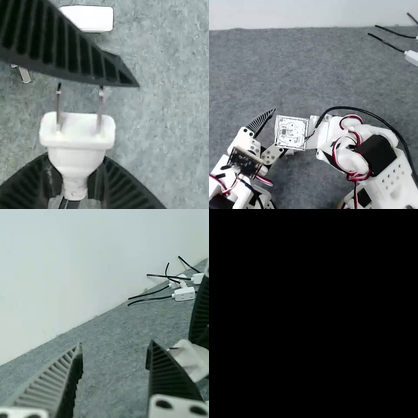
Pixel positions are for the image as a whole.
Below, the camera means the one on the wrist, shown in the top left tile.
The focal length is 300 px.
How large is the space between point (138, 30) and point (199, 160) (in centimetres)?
16.9

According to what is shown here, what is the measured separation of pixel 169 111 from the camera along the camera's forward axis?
33.9cm

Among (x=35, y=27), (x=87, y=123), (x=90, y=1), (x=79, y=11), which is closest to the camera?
(x=35, y=27)

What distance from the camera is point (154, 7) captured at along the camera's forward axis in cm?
32.6

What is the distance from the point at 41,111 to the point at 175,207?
0.631 ft

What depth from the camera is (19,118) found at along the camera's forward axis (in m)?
0.27

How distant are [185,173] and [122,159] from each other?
0.09 metres

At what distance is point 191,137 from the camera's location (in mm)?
354

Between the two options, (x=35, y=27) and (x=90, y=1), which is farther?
(x=90, y=1)

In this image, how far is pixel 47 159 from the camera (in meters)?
0.12

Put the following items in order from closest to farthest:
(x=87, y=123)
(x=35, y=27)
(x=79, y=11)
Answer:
(x=35, y=27) < (x=87, y=123) < (x=79, y=11)

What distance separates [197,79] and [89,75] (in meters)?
0.29

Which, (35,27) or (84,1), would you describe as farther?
(84,1)

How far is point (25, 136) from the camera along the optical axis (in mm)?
274

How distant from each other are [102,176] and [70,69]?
52mm

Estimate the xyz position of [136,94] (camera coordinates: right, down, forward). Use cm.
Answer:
(3.4, -1.1, 32.1)

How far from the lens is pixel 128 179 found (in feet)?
0.37

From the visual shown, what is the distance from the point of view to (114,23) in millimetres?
307

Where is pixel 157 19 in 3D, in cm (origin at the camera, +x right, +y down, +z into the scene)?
(5.7, -9.1, 32.9)

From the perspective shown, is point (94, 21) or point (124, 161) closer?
point (94, 21)

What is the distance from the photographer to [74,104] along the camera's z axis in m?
0.29

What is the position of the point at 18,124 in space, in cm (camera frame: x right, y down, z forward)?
(-7.8, 1.8, 27.1)

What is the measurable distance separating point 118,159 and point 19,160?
0.10 m
